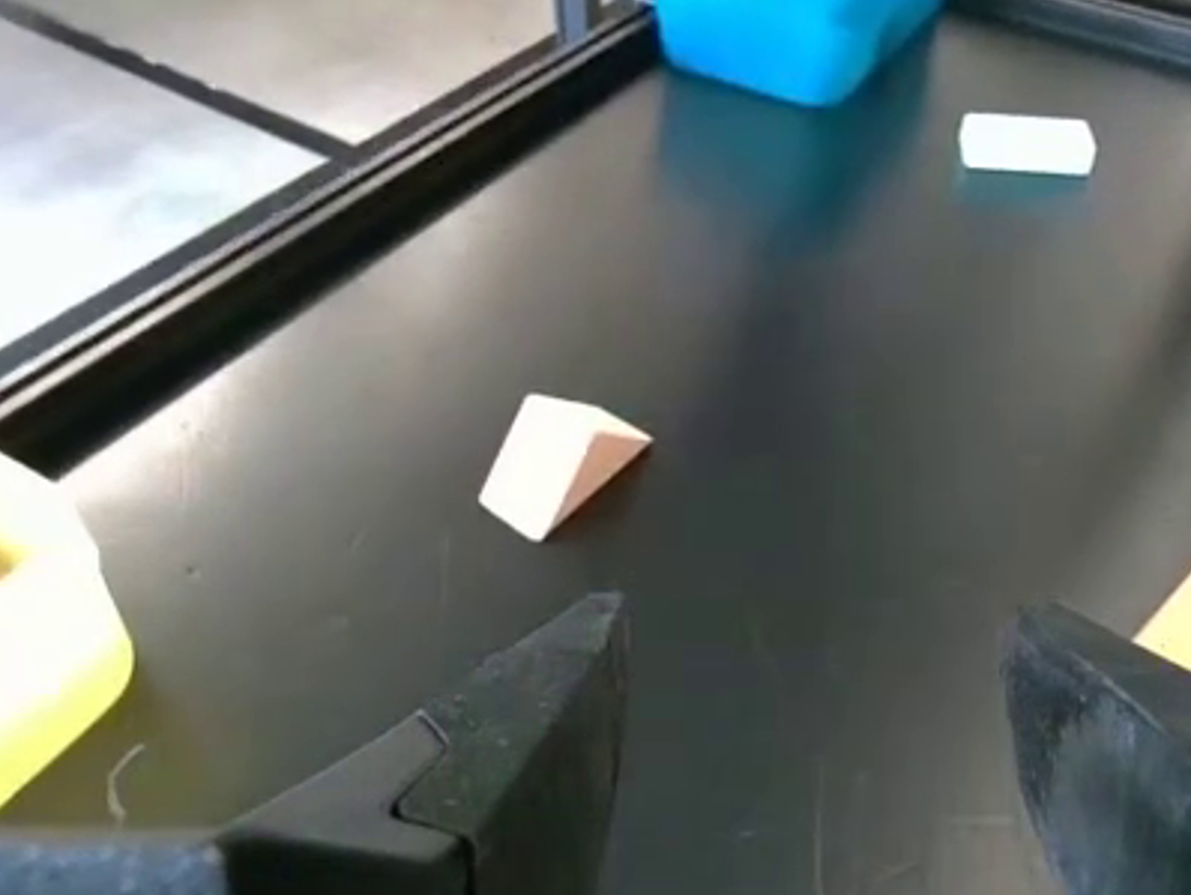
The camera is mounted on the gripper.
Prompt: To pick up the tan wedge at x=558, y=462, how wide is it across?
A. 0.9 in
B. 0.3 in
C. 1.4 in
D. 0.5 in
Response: C

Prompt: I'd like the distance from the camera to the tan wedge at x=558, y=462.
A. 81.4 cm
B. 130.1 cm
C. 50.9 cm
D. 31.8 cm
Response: D

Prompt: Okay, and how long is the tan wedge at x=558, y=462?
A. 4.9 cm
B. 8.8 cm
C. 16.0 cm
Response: A

